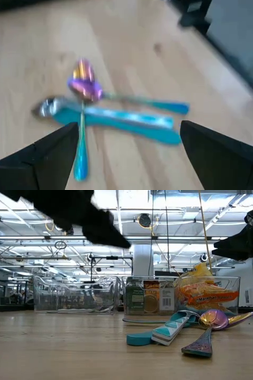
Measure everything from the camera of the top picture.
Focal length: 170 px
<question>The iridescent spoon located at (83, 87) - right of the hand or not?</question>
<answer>Nope</answer>
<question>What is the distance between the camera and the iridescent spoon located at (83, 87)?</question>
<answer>247 mm</answer>
